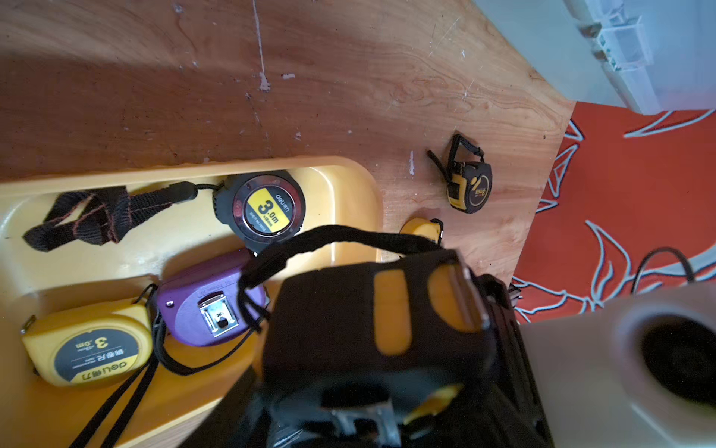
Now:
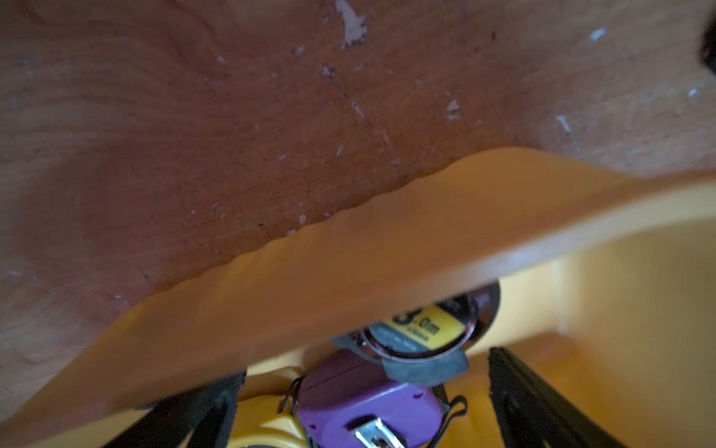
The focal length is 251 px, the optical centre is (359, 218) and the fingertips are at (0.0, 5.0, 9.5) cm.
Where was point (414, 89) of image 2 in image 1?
[284, 120]
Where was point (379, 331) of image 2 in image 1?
[250, 214]
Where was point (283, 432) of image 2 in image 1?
[133, 319]
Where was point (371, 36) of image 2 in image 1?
[271, 91]
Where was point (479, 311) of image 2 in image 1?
[294, 217]
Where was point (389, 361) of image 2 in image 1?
[251, 233]
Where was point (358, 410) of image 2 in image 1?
[212, 287]
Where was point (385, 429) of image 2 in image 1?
[228, 307]
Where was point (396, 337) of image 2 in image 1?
[257, 220]
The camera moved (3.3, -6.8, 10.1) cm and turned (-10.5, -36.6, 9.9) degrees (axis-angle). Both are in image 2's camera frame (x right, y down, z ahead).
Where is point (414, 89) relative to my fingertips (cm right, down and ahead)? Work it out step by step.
Match in image 1: (284, 120)
Lens distortion: small, but non-square pixels can throw off triangulation
Estimated depth ≈ 8.8 cm
Right of the camera ≈ 1.9 cm
Down from the camera ≈ -4.2 cm
From the fingertips = (right, down, depth) − fingertips = (1.9, -4.2, 8.8) − (0.0, 5.0, 9.5) = (1.9, -9.2, -0.7) cm
If I closed now, would that point be between the fingertips? no
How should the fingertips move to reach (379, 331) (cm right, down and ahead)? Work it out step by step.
Match in image 1: (250, 214)
Lens distortion: small
With the camera's turn undone = (250, 214) rotated by (10.5, 36.6, -9.9) degrees = (414, 172)
Parallax in y = 172 − 331 = -159 px
Pixels from centre = 172 − 218 = -46 px
Depth = (focal length × move down − pixels from centre × move ahead) / parallax = (251 × (-6.8) − (-46) × 10.1) / (-159) = (-1706.8 − (-464.6)) / (-159) = -1242.2 / (-159) = 7.8 cm
Right of the camera ≈ 0.6 cm
Down from the camera ≈ 3.3 cm
From the fingertips = (right, down, depth) − fingertips = (0.6, 3.3, 7.8) − (0.0, 5.0, 9.5) = (0.6, -1.7, -1.7) cm
If I closed now, would that point be between the fingertips? no
